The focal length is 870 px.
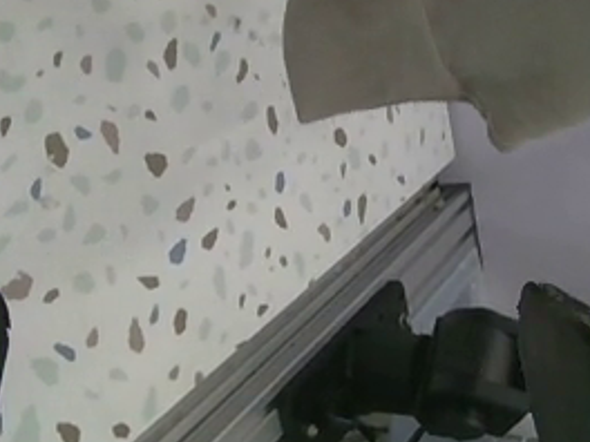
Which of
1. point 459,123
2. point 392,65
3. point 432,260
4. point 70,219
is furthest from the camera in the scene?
point 459,123

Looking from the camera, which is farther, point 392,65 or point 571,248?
point 571,248

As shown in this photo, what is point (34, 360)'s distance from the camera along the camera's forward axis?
1.462 feet

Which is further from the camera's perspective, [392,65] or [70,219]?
[70,219]

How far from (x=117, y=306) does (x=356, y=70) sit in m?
0.195

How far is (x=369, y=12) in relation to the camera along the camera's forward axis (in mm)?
383

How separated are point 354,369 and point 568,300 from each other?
557mm

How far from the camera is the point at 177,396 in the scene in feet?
1.771

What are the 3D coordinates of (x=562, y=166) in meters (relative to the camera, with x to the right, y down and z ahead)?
(0.271, -0.056, 0.877)

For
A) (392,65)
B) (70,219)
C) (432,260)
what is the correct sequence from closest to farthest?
(392,65)
(70,219)
(432,260)

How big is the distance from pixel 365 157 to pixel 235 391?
0.823 feet

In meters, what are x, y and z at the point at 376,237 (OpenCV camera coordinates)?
(0.072, 0.014, 0.769)

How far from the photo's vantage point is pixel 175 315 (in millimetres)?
537

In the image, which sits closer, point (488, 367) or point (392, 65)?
point (392, 65)

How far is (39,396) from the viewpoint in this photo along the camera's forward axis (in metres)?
0.449

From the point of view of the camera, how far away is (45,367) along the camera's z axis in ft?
1.481

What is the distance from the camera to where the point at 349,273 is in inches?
28.24

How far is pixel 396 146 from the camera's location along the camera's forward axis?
0.799 metres

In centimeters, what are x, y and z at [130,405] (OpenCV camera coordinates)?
(-9.3, 10.4, 50.5)

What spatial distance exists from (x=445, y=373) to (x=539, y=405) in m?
0.492

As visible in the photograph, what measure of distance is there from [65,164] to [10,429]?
135mm

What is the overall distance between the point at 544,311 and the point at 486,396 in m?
0.490

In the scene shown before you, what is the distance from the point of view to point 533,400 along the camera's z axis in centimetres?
14.1
